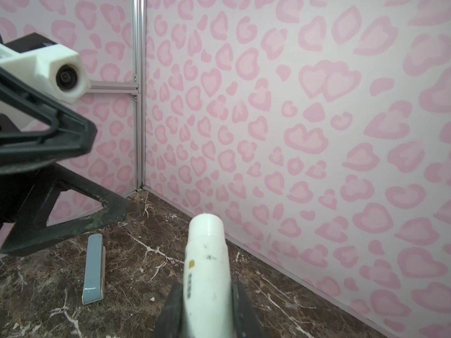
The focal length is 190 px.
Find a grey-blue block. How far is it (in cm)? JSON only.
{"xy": [94, 273], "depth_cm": 43.3}
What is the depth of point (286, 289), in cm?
52.3
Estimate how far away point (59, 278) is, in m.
0.463
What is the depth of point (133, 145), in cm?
81.1
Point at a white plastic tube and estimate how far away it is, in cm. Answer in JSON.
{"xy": [207, 272], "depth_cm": 8.9}
